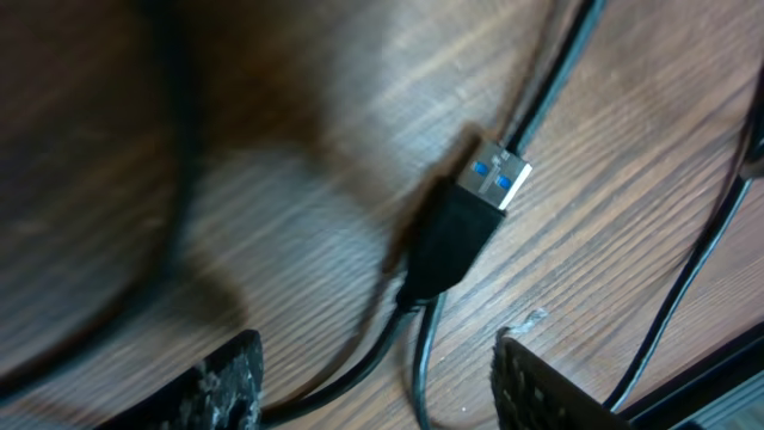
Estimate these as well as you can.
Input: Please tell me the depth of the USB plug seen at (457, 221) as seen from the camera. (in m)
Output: Looks like 0.094 m.
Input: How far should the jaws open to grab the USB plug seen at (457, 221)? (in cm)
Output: roughly 1.8 cm
